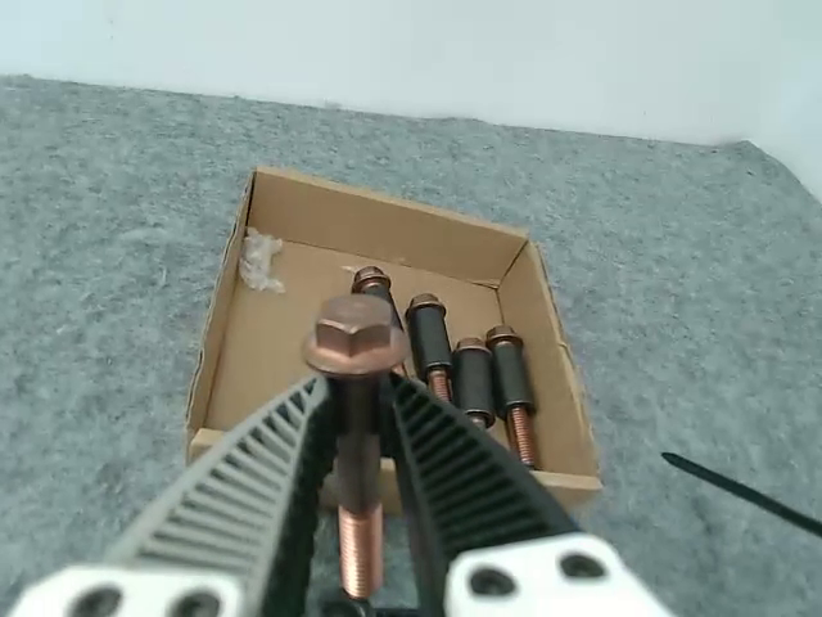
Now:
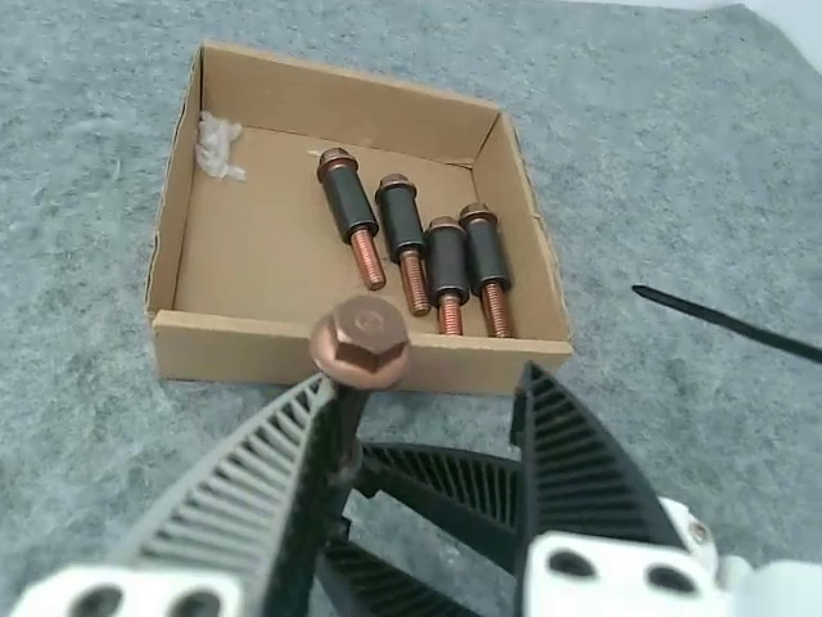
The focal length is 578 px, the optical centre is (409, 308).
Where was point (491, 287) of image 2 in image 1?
[516, 411]
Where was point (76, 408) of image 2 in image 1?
[101, 521]
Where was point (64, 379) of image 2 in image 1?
[92, 490]
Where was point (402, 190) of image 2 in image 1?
[432, 310]
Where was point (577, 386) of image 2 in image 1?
[600, 520]
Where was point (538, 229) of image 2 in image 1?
[565, 356]
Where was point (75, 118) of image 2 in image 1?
[127, 227]
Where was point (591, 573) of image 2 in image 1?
on the gripper
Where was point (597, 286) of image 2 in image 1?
[620, 413]
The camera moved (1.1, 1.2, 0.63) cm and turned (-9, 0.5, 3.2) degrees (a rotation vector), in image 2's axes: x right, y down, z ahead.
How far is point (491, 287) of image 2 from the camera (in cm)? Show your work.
Same point in image 1: (516, 411)
Lens distortion: small
Corrected for the turn = (516, 411) rotated by (9, -0.5, -3.2) degrees = (512, 313)
Shift in y = 313 − 287 = 26 px
Pixels from centre = 313 − 308 = 5 px
Depth = (focal length × move down − pixels from centre × move ahead) / shift = (578 × 1.2 − 5 × 0.63) / 26 = (693.6 − 3.15) / 26 = 690.45 / 26 = 26.6 cm
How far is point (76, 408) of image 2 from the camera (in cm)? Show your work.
Same point in image 1: (101, 521)
Lens distortion: small
Corrected for the turn = (101, 521) rotated by (9, -0.5, -3.2) degrees = (118, 439)
Shift in x = 118 − 76 = 42 px
Pixels from centre = 118 − 409 = -291 px
Depth = (focal length × move right − pixels from centre × move ahead) / shift = (578 × 1.1 − (-291) × 0.63) / 42 = (635.8 − (-183.33)) / 42 = 819.13 / 42 = 19.5 cm
